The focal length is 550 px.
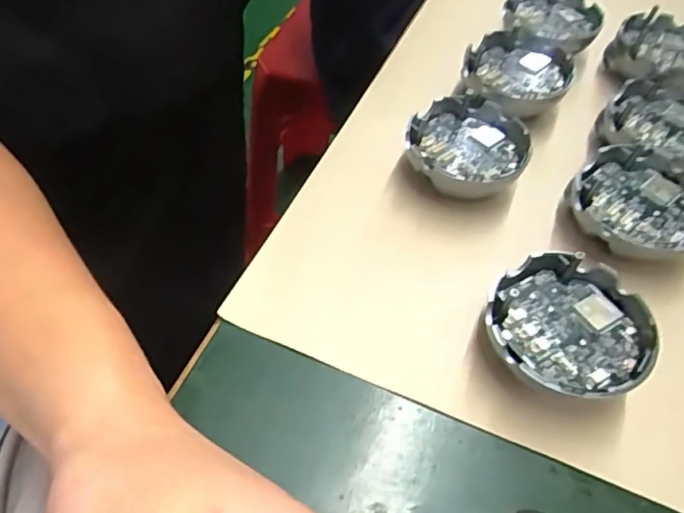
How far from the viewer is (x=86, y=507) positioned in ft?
0.490

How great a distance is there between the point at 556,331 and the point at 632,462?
63mm

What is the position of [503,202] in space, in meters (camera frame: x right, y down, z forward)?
(0.098, -0.033, 0.342)

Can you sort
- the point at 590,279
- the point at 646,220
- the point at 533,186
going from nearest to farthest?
1. the point at 590,279
2. the point at 646,220
3. the point at 533,186

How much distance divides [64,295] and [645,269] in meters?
0.298

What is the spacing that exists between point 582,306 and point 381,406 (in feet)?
0.345

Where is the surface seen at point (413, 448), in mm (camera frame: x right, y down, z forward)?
(31, 84, 245)

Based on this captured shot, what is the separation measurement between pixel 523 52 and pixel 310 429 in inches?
11.88

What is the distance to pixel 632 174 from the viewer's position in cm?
32.3

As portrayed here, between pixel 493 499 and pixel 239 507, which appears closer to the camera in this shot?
pixel 239 507

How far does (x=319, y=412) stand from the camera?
0.837 ft

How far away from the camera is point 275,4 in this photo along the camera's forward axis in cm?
70.4

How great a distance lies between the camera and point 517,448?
24.8 centimetres

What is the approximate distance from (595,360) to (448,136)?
0.506 ft

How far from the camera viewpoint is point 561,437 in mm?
251

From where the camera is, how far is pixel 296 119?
0.894 metres

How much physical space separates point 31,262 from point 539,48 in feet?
1.145

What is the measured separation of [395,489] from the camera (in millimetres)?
234

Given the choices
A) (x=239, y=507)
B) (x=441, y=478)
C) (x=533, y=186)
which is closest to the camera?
(x=239, y=507)

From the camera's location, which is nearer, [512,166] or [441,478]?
[441,478]

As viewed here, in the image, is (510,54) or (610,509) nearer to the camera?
(610,509)

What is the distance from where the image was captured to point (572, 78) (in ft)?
1.238

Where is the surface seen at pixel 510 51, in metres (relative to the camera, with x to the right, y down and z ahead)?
(0.120, -0.146, 0.401)
